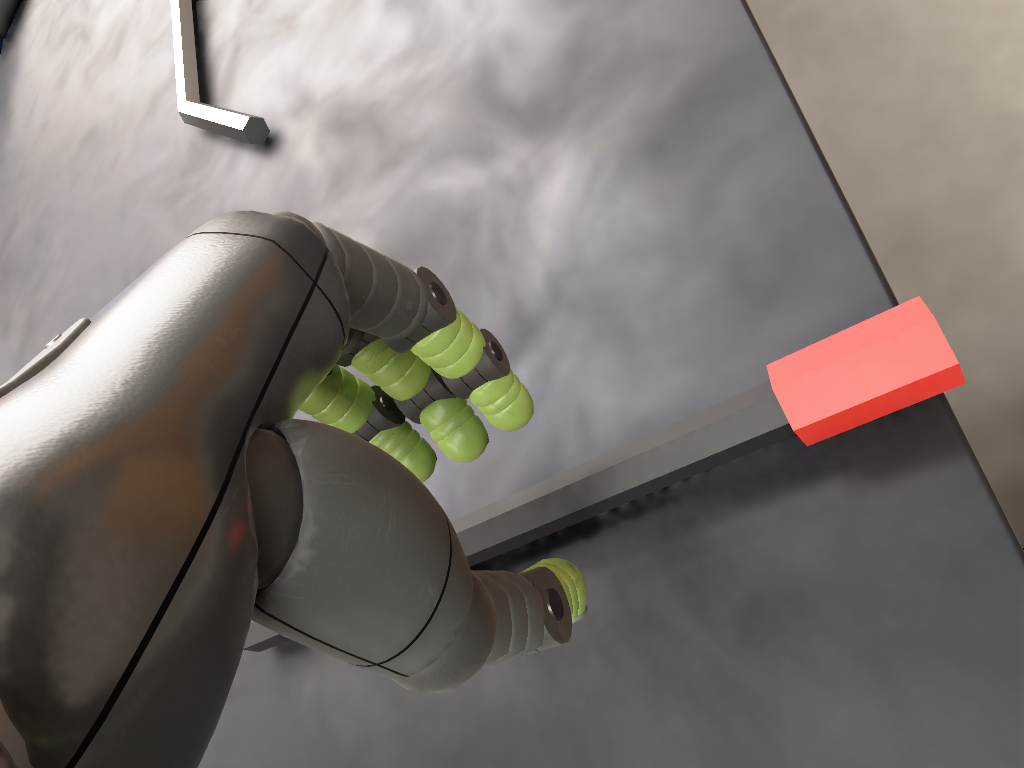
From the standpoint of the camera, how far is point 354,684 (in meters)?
0.267

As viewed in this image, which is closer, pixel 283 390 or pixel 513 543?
pixel 283 390

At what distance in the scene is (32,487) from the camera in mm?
71

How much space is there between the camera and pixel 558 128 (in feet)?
0.952

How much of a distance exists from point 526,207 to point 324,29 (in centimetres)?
20.5

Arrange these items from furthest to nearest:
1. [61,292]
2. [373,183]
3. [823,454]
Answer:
[61,292], [373,183], [823,454]

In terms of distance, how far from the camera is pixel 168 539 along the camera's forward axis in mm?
77

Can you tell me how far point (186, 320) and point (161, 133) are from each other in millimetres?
450

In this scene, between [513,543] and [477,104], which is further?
[477,104]

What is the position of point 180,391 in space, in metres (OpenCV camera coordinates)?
(-0.040, 0.001, 0.089)

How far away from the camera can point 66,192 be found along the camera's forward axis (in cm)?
53.8

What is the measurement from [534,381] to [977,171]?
1.019m

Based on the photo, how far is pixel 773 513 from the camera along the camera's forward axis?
205 mm

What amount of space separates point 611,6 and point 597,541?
209mm

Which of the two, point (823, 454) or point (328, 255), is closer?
point (328, 255)

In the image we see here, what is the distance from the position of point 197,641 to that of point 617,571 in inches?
6.48

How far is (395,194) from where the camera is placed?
33.3 centimetres

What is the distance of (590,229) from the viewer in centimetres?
26.7

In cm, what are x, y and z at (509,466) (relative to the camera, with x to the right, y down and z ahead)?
(-0.1, 2.9, 25.7)

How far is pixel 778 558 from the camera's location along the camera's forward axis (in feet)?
0.658

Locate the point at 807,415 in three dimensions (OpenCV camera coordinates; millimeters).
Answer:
(75, 8, 187)

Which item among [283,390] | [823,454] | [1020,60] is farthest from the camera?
[1020,60]

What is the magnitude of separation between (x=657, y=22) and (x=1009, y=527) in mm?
209
